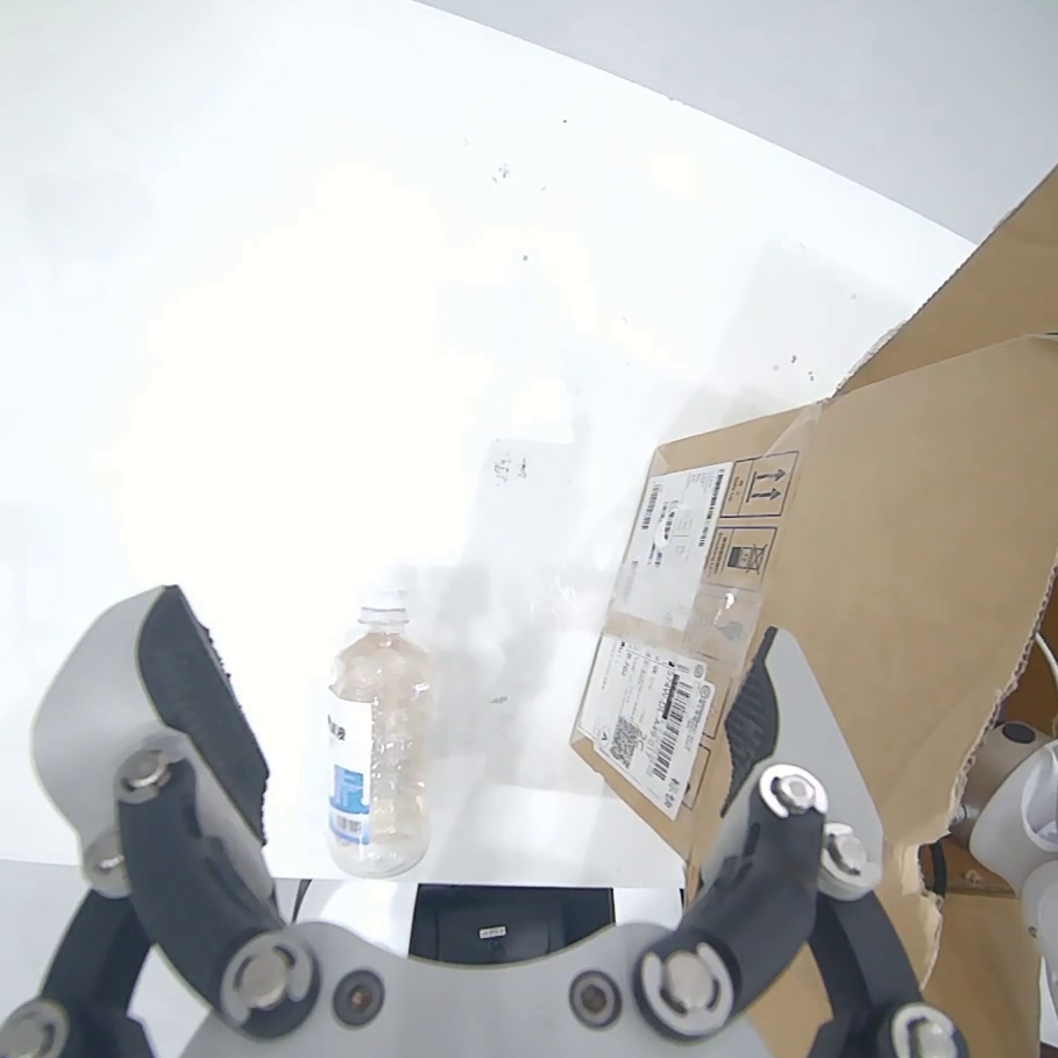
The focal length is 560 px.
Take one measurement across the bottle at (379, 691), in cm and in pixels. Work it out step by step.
Actual size ~ 18.4 cm
Edge pixels: (379, 587), (379, 875)
Size in the image = 875 - 587 = 288 px
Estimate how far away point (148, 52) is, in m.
0.30
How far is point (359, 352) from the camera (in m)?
0.36
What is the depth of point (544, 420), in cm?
39.2
